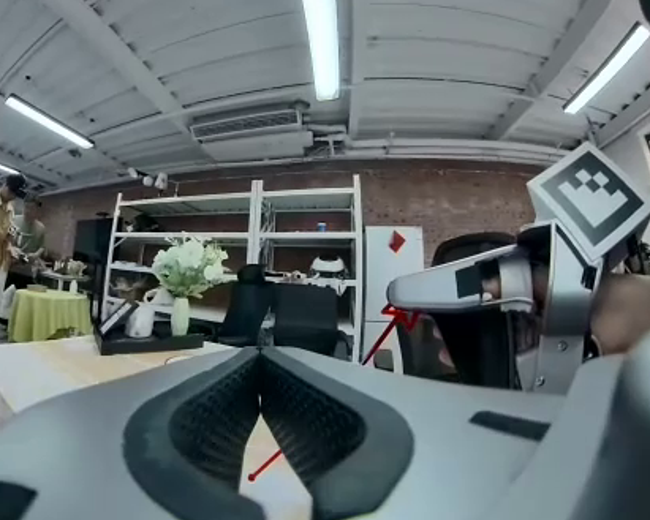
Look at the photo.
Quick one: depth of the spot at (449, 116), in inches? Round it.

It's about 98 in away.

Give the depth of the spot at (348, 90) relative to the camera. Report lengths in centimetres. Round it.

The depth is 209 cm.

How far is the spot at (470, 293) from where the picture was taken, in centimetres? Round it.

Around 15 cm.

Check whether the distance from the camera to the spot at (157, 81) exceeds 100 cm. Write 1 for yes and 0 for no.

1

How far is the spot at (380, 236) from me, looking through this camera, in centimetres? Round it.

220 cm.

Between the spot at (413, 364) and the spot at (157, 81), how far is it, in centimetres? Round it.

They're about 283 cm apart.

